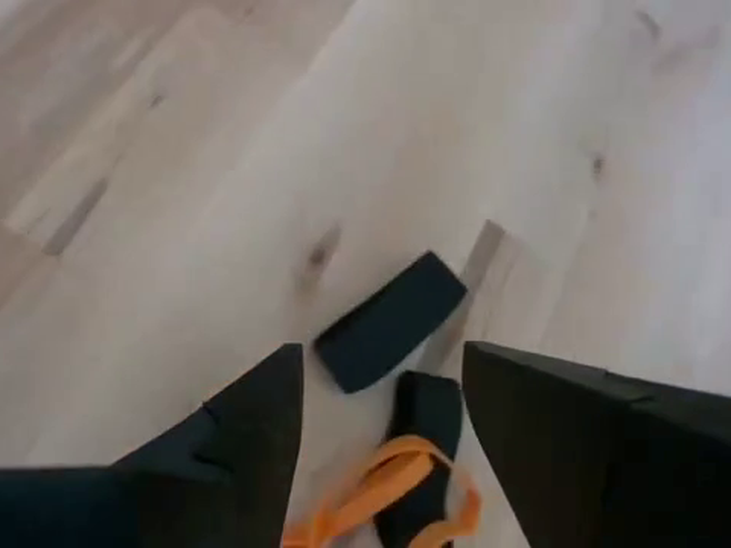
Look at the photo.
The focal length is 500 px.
- Depth to the point at (386,239), please.
- 180 mm
- Depth to the point at (521,107), please.
- 216 mm
- Depth to the point at (570,273), please.
- 212 mm
- Depth to the point at (619,49), please.
- 248 mm
- Depth to the point at (580,430), please.
- 68 mm
- Depth to the point at (690,296), please.
- 239 mm
- The point at (562,490) is how far from the camera?
- 70 mm
